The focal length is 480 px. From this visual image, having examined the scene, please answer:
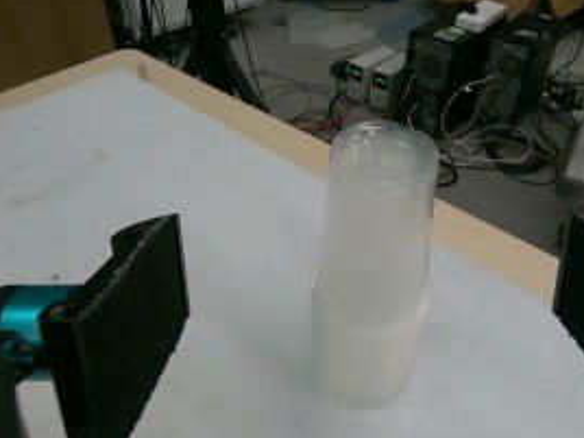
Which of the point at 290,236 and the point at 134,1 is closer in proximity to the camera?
the point at 290,236

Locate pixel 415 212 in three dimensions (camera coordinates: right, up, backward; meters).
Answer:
(0.055, 0.003, -0.209)

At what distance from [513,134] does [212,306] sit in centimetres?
155.0

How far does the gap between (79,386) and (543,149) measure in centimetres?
176.6

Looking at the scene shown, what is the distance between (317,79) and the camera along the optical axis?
6.856 feet

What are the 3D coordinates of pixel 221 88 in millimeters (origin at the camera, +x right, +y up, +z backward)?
(-235, 438, -1601)

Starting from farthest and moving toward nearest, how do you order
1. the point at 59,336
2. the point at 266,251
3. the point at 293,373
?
the point at 266,251
the point at 293,373
the point at 59,336

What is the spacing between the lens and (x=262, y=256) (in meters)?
0.412

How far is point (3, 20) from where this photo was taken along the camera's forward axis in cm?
169.0

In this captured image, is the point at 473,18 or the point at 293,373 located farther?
the point at 473,18

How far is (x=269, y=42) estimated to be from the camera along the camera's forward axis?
2.375 m

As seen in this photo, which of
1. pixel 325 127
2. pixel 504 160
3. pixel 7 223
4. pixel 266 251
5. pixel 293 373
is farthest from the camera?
pixel 325 127

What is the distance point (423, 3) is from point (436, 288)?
9.149ft

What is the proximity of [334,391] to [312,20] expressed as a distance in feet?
8.390

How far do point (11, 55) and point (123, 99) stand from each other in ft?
4.782

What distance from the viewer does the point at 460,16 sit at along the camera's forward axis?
153.7 cm

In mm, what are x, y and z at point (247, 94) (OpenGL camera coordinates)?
(-146, 413, -1584)

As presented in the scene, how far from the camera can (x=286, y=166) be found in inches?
19.87

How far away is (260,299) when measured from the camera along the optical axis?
378 mm

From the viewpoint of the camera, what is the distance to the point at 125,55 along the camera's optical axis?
2.469ft

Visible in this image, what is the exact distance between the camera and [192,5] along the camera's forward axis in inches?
57.03

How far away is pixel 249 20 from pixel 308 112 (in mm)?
998

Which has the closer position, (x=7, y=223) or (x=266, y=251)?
(x=266, y=251)
